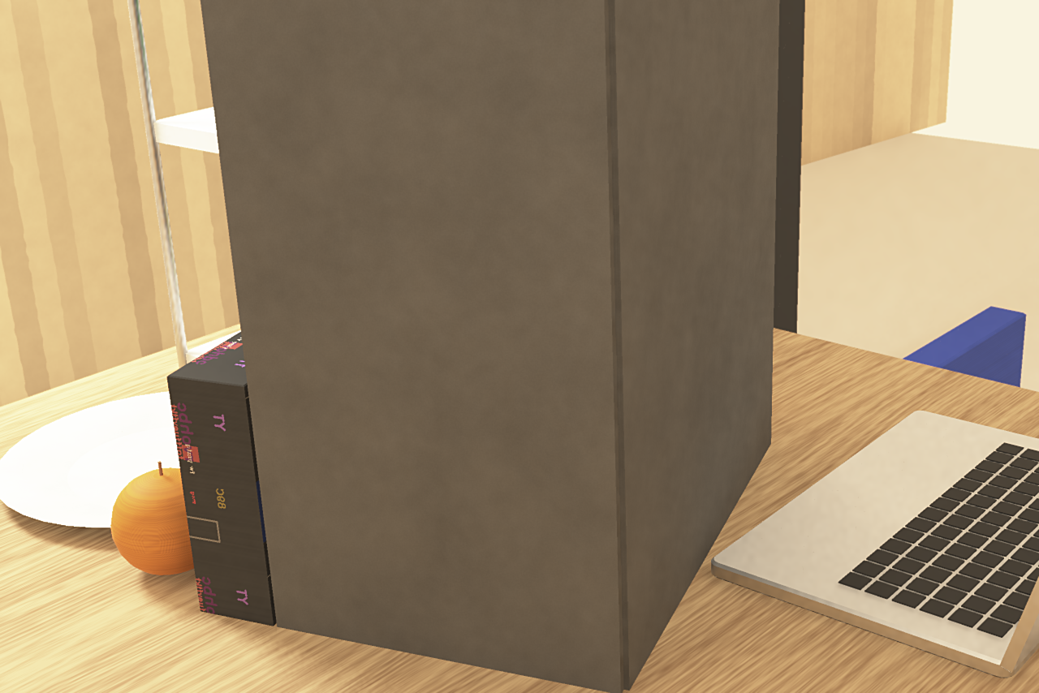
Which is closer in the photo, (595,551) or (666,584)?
(595,551)

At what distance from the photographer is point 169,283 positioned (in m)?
1.35

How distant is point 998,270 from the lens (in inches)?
163.21

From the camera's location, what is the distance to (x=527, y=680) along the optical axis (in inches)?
34.53

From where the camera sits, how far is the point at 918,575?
94.8 cm

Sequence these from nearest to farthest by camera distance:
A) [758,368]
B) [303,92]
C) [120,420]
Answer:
[303,92] < [758,368] < [120,420]

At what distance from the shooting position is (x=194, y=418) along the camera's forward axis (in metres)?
0.91

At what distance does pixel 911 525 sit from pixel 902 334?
9.160ft

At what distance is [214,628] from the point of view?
0.95 metres

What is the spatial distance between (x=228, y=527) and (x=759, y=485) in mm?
411

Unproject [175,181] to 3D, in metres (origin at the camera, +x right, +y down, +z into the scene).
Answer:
(-0.881, -0.423, 3.692)

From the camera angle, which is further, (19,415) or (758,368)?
(19,415)

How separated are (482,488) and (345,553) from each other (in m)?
0.12

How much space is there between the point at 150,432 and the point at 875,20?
15.473 feet

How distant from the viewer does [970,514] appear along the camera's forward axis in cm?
102.1

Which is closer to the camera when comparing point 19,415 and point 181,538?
point 181,538

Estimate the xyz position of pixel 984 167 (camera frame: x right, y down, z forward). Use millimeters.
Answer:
(1687, -650, 5230)

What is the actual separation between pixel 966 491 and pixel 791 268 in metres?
2.02

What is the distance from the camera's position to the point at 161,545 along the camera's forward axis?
0.98 m

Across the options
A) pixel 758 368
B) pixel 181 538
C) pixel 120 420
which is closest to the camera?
pixel 181 538

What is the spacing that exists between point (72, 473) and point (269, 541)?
12.70 inches

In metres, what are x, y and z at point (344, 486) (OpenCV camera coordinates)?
(-0.107, 0.086, 0.884)

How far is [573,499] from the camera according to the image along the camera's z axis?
0.82 meters
